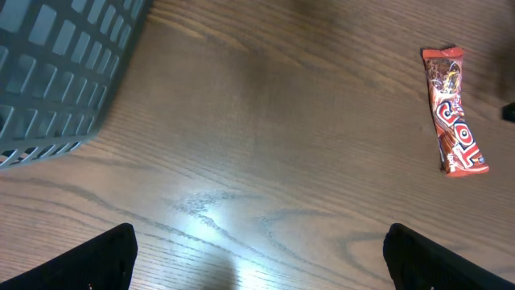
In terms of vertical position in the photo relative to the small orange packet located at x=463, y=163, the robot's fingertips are further down.
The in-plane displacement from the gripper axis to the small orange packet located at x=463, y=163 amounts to 28 centimetres to the right and 11 centimetres down.
